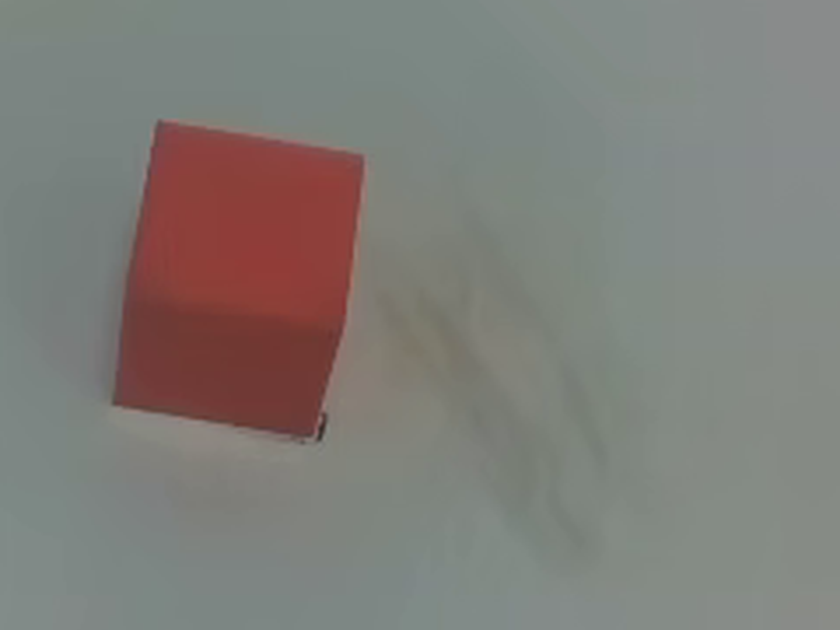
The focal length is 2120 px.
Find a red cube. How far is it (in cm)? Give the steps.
Pixel: (239, 274)
Opposite edges: (127, 263), (348, 299)
Apparent size = sqrt((348 - 127)**2 + (299 - 263)**2) = 224 px
True size ~ 3.8 cm
Distance = focal length * true size / apparent size = 2120 * 3.8 / 224 = 36.0 cm
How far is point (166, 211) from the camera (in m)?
0.37
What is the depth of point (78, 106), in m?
0.44
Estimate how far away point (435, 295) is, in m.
0.42
